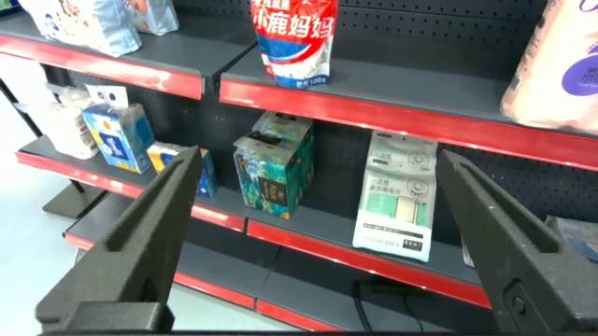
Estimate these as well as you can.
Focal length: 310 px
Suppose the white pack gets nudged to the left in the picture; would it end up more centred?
yes
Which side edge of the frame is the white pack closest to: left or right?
right
